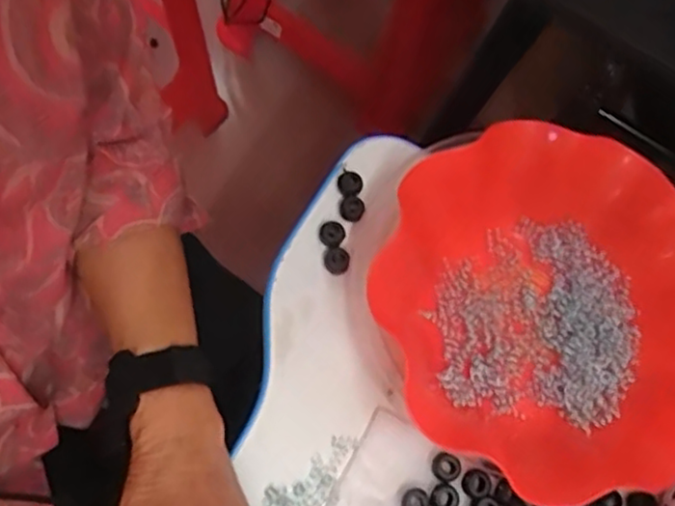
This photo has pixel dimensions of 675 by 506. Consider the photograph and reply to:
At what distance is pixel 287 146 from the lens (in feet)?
4.240

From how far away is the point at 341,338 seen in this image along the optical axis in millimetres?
441

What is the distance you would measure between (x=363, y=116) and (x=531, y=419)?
0.893 metres

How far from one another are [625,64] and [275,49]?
2.655 ft

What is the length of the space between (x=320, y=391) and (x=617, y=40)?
372 mm

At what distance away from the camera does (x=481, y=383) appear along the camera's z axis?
441mm

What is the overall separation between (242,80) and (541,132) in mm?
924

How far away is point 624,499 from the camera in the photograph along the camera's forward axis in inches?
17.28

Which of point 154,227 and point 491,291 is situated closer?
point 154,227

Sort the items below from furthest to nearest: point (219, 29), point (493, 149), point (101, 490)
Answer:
1. point (219, 29)
2. point (101, 490)
3. point (493, 149)

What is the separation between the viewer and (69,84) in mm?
311

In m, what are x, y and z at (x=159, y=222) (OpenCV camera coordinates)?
(-0.108, -0.018, 0.410)

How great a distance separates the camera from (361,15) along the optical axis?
4.059 ft

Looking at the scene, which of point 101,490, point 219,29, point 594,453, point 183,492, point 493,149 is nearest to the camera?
point 183,492

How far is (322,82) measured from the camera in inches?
49.29

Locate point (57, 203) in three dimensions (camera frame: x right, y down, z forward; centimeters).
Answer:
(-15.6, -2.8, 37.7)

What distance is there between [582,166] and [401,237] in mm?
150

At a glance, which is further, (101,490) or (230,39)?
(230,39)

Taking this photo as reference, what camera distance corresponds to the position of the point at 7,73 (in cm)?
29.8

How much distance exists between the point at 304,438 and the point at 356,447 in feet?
0.110

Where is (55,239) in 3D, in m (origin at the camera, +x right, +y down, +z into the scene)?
(-0.162, -0.007, 0.390)

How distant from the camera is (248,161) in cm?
131.0

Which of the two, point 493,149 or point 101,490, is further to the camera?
point 101,490
